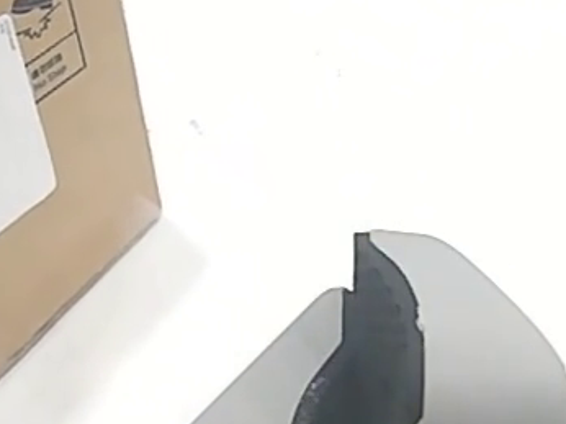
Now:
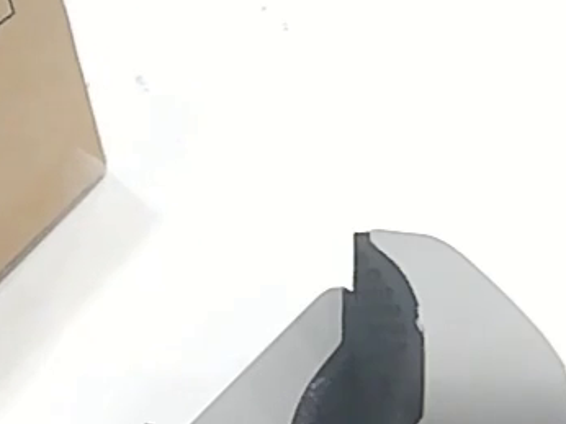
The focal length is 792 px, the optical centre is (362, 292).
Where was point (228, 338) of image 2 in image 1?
hidden
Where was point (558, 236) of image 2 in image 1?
out of view
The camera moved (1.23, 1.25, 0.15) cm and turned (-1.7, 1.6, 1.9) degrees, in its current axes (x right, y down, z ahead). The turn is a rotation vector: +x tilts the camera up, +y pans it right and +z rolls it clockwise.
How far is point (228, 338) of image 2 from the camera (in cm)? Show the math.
Same point in image 1: hidden, so can't triangulate
Estimated depth ≈ 32.9 cm
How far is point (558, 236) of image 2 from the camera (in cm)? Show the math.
Same point in image 1: out of view, so can't triangulate
Estimated depth ≈ 37.2 cm
